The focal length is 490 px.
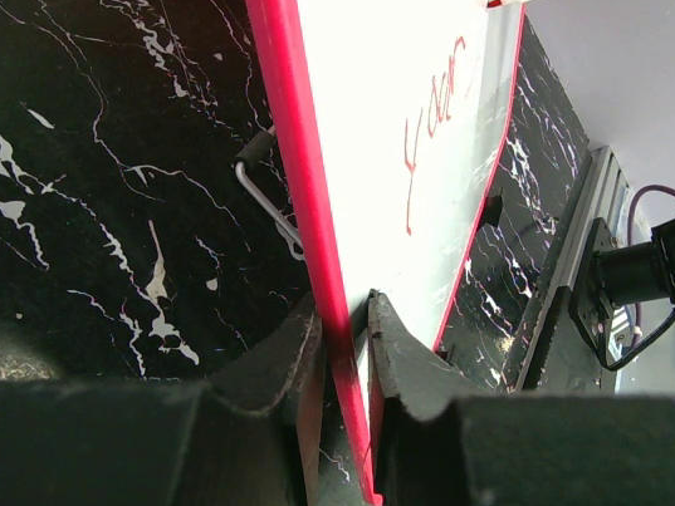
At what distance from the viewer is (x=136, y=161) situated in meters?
0.22

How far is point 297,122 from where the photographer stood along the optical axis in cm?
8.2

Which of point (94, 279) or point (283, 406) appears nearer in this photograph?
point (283, 406)

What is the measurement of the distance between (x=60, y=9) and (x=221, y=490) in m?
0.23

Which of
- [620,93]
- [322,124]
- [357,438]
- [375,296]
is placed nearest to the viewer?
[322,124]

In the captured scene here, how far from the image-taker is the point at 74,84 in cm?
20.6

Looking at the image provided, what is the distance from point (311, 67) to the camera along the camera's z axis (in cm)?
8.3

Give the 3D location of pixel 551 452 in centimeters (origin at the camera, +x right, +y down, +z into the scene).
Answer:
(1.4, 1.3, 3.2)

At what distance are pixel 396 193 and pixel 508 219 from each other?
33.1 centimetres

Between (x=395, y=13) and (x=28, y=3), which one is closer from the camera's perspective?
(x=395, y=13)

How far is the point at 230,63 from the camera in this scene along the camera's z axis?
26.7cm

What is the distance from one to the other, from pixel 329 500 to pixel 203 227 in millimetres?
145

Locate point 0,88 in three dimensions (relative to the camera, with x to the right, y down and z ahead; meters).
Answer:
(-0.128, -0.063, 0.186)

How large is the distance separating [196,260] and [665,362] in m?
0.69

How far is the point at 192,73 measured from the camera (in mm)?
249

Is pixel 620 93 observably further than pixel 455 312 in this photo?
Yes

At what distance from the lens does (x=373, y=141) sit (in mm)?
122

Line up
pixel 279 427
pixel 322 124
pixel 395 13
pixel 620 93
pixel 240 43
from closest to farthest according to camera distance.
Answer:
pixel 279 427
pixel 322 124
pixel 395 13
pixel 240 43
pixel 620 93

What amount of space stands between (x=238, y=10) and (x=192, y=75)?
0.06m

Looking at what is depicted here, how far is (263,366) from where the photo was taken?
0.09 metres

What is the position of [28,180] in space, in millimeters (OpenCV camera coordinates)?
(-116, -27, 185)

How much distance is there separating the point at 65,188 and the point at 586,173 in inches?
25.71

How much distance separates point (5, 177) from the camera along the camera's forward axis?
0.590 ft
